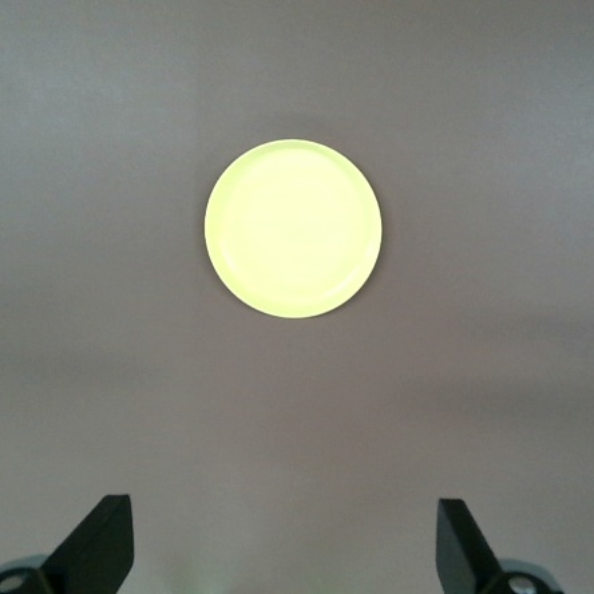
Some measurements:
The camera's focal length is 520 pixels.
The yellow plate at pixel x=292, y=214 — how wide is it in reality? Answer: Approximately 18.4 centimeters.
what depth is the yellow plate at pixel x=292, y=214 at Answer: Approximately 54.8 centimeters.
